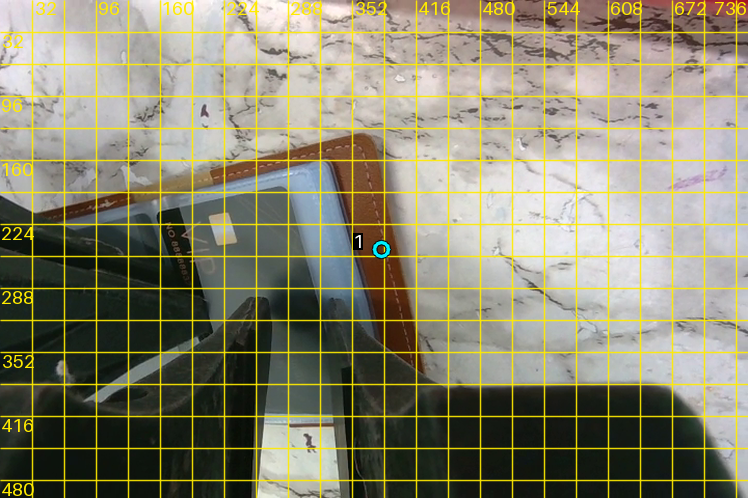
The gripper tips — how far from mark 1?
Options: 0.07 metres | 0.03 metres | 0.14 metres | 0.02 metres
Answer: 0.03 metres
